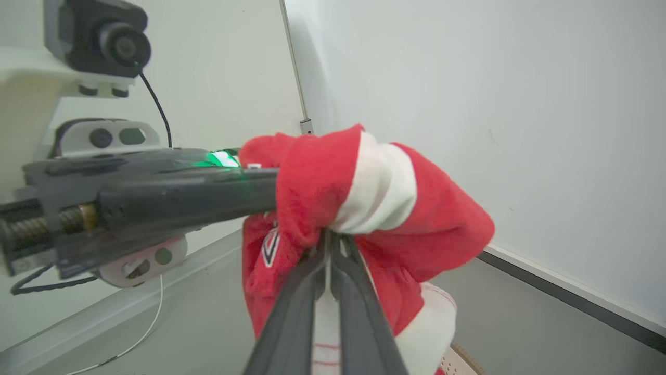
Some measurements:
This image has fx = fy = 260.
<question>In this image, which is closer: the surface at x=72, y=42 or the surface at x=369, y=25?</question>
<answer>Depth-wise, of the surface at x=72, y=42 and the surface at x=369, y=25, the nearer is the surface at x=72, y=42.</answer>
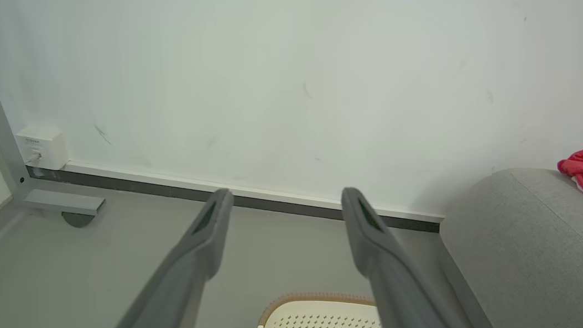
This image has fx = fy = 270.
<question>In this image, which is closer: the surface at x=369, y=270 or the surface at x=440, y=103?</question>
<answer>Depth-wise, of the surface at x=369, y=270 and the surface at x=440, y=103, the nearer is the surface at x=369, y=270.</answer>
